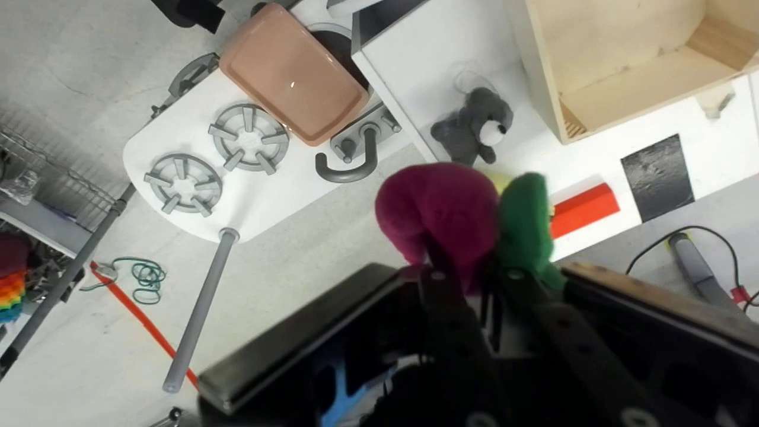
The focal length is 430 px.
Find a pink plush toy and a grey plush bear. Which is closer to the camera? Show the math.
Pink plush toy: at (450, 208), depth ~ 15.1 cm
Grey plush bear: at (474, 126), depth ~ 33.5 cm
Comparison: 15.1 < 33.5
Closer: pink plush toy
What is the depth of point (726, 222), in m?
1.384
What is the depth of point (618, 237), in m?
1.428
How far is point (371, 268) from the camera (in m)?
0.130
